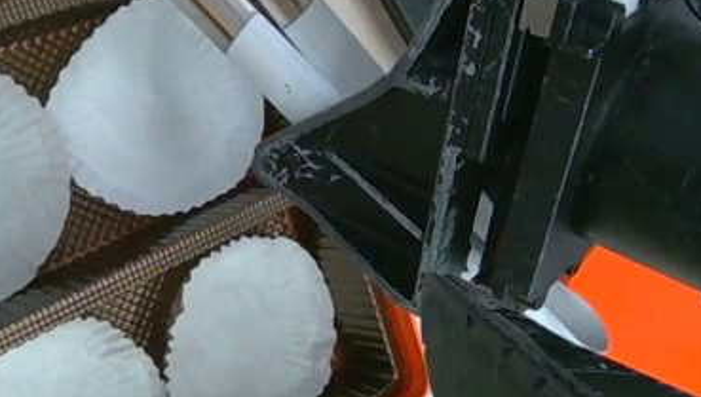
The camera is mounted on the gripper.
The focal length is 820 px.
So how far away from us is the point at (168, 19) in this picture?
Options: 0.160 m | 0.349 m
0.349 m

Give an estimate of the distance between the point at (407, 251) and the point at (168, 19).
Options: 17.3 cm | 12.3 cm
17.3 cm

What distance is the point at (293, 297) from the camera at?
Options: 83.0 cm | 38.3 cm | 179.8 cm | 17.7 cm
38.3 cm

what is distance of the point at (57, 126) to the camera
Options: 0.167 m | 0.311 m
0.311 m

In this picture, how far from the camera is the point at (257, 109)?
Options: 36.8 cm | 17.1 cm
36.8 cm

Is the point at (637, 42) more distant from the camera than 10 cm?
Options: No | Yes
Yes

